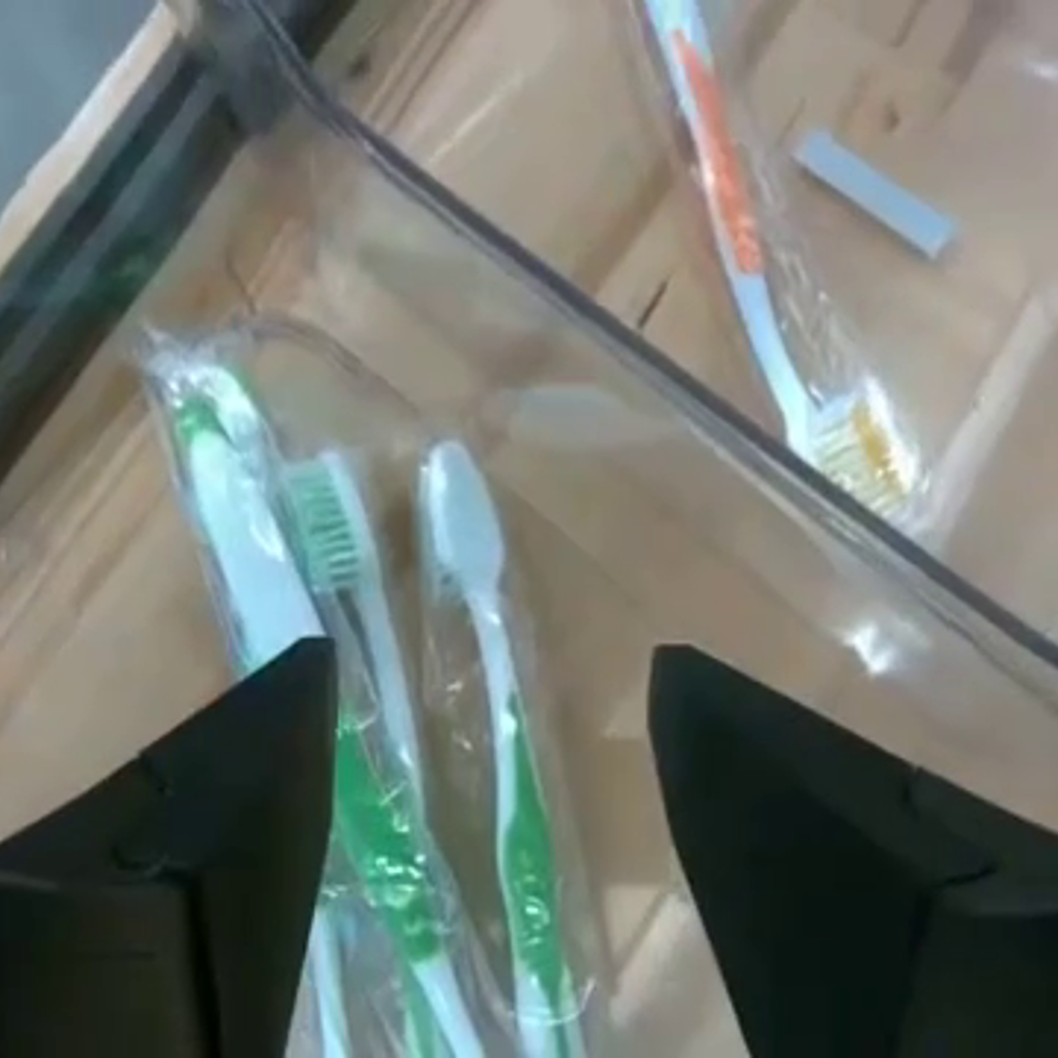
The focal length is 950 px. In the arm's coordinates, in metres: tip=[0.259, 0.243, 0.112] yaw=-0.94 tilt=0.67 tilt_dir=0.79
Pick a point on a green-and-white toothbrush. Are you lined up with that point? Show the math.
Green-and-white toothbrush: pixel (462, 542)
Spot straight below the gripper: (523, 762)
Offset right in the image ~ -0.011 m
Offset up in the image ~ 0.044 m
Image right, in the arm's axes = (cos(yaw), sin(yaw)) = (cos(-0.94), sin(-0.94)) = (0.590, -0.808)
Image up, in the arm's axes = (-sin(yaw), cos(yaw)) = (0.808, 0.590)
Move = offset right * image right + offset up * image up = -0.011 * (0.590, -0.808) + 0.044 * (0.808, 0.590) = (0.029, 0.035) m
Goal = tip + move = (0.259, 0.243) + (0.029, 0.035) = (0.288, 0.278) m
Distance to move = sqrt(0.029**2 + 0.035**2) = 0.045 m
Lined up (within 0.02 m)? 0.045 >= 0.02, so no
